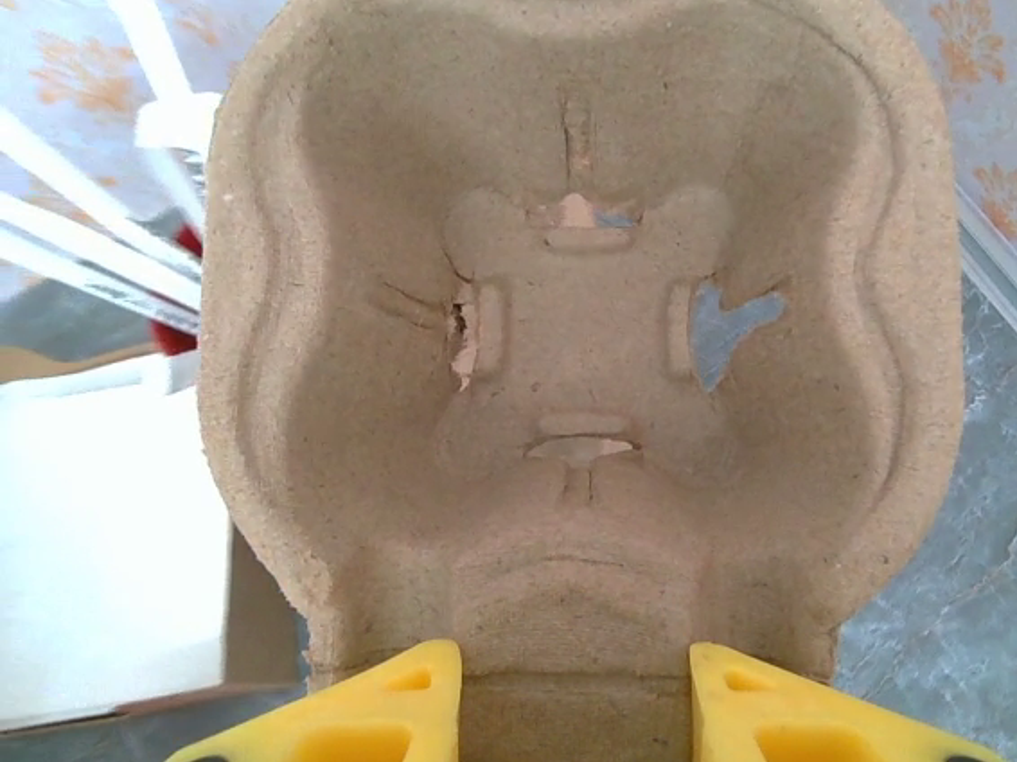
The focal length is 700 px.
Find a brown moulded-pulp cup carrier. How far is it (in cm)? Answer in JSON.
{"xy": [575, 349], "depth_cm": 13.2}
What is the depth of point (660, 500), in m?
0.109
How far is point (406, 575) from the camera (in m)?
0.099
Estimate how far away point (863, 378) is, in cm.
9.1
